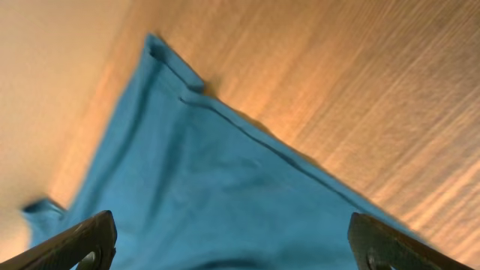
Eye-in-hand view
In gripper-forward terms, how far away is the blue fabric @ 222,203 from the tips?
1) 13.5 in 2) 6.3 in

2

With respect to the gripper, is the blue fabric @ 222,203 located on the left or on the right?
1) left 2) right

1

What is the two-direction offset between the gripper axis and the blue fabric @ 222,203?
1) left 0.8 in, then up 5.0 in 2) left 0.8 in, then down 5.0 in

2

